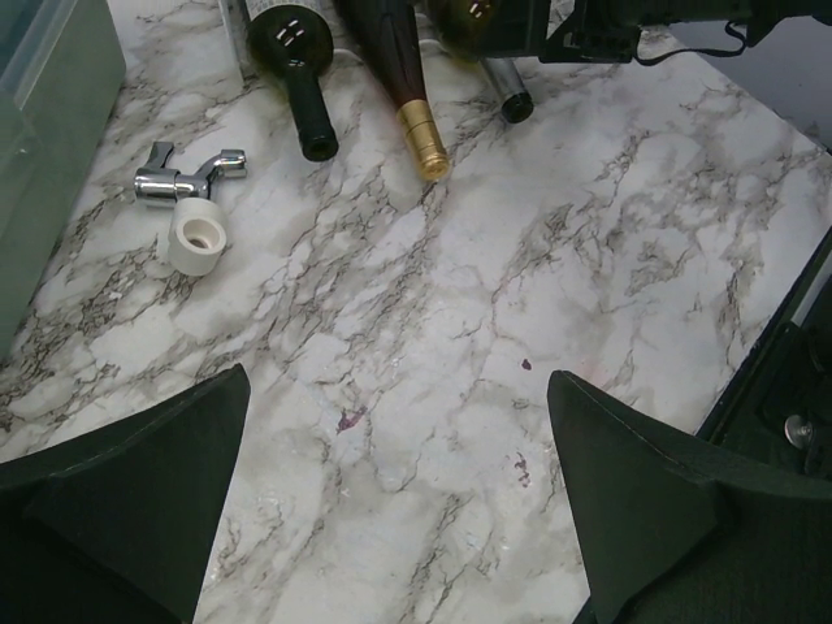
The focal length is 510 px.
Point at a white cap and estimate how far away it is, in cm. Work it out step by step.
Pixel: (198, 237)
Endpoints: (195, 276), (200, 199)
Size in the image = √((200 - 195)² + (276 - 199)²) = 77 px
True size ≈ 5.8 cm
Depth = focal length · true size / size in the image = 510 · 5.8 / 77 = 38.4 cm
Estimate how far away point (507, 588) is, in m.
0.35
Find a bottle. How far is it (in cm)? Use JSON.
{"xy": [287, 31], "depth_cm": 40.6}
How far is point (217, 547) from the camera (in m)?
0.33
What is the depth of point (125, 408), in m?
0.35
